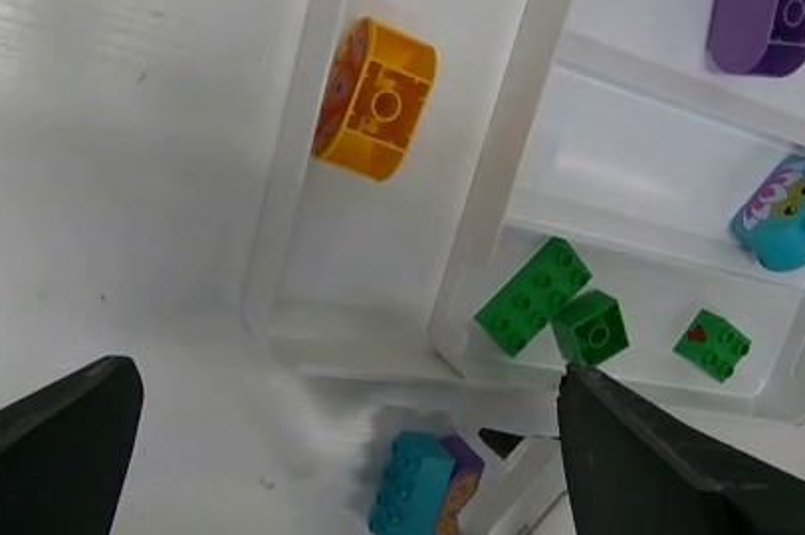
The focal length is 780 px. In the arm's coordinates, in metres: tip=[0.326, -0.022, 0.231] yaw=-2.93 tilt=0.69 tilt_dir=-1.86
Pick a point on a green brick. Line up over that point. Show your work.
Green brick: at (589, 327)
Going straight down, the gripper lands at: (176, 195)
Offset right in the image ≈ 0.212 m
Offset up in the image ≈ -0.080 m
Image right, in the arm's axes = (cos(yaw), sin(yaw)) = (cos(-2.93), sin(-2.93)) = (-0.978, -0.210)
Image up, in the arm's axes = (-sin(yaw), cos(yaw)) = (0.210, -0.978)
Move = offset right × image right + offset up × image up = 0.212 × (-0.978, -0.210) + (-0.080) × (0.210, -0.978) = (-0.224, 0.034) m
Target = tip + move = (0.326, -0.022) + (-0.224, 0.034) = (0.102, 0.012) m
Distance to move = √((-0.224)² + 0.034²) = 0.227 m
Already lined up (within 0.02 m)? 0.227 ≥ 0.02, so no
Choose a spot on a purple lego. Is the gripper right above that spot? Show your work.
Purple lego: at (770, 0)
Going straight down, the gripper lands at: (176, 195)
Offset right in the image ≈ 0.281 m
Offset up in the image ≈ 0.087 m
Image right, in the arm's axes = (cos(yaw), sin(yaw)) = (cos(-2.93), sin(-2.93)) = (-0.978, -0.210)
Image up, in the arm's axes = (-sin(yaw), cos(yaw)) = (0.210, -0.978)
Move = offset right × image right + offset up × image up = 0.281 × (-0.978, -0.210) + 0.087 × (0.210, -0.978) = (-0.257, -0.144) m
Target = tip + move = (0.326, -0.022) + (-0.257, -0.144) = (0.069, -0.166) m
Distance to move = √((-0.257)² + (-0.144)²) = 0.295 m
Lined up (within 0.02 m)? 0.295 ≥ 0.02, so no
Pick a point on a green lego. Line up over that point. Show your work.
Green lego: at (550, 282)
Going straight down, the gripper lands at: (176, 195)
Offset right in the image ≈ 0.189 m
Offset up in the image ≈ -0.055 m
Image right, in the arm's axes = (cos(yaw), sin(yaw)) = (cos(-2.93), sin(-2.93)) = (-0.978, -0.210)
Image up, in the arm's axes = (-sin(yaw), cos(yaw)) = (0.210, -0.978)
Move = offset right × image right + offset up × image up = 0.189 × (-0.978, -0.210) + (-0.055) × (0.210, -0.978) = (-0.196, 0.014) m
Target = tip + move = (0.326, -0.022) + (-0.196, 0.014) = (0.130, -0.008) m
Distance to move = √((-0.196)² + 0.014²) = 0.196 m
Already lined up (within 0.02 m)? 0.196 ≥ 0.02, so no
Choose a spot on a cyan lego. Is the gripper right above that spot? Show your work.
Cyan lego: at (800, 209)
Going straight down, the gripper lands at: (176, 195)
Offset right in the image ≈ 0.332 m
Offset up in the image ≈ -0.019 m
Image right, in the arm's axes = (cos(yaw), sin(yaw)) = (cos(-2.93), sin(-2.93)) = (-0.978, -0.210)
Image up, in the arm's axes = (-sin(yaw), cos(yaw)) = (0.210, -0.978)
Move = offset right × image right + offset up × image up = 0.332 × (-0.978, -0.210) + (-0.019) × (0.210, -0.978) = (-0.329, -0.051) m
Target = tip + move = (0.326, -0.022) + (-0.329, -0.051) = (-0.003, -0.073) m
Distance to move = √((-0.329)² + (-0.051)²) = 0.333 m
Lined up (within 0.02 m)? 0.333 ≥ 0.02, so no
